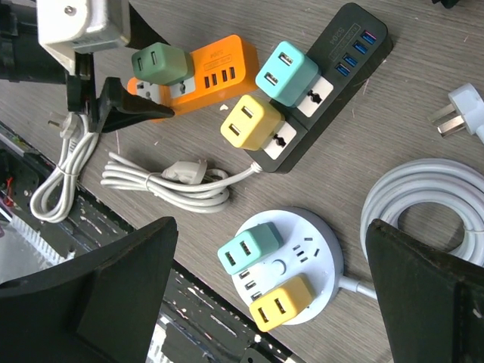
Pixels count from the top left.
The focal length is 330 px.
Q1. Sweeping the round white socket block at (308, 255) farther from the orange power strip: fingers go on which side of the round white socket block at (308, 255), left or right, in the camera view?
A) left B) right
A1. A

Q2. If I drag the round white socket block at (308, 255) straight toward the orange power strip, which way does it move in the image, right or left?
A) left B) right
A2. A

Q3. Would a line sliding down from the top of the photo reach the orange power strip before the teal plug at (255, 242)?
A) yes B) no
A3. A

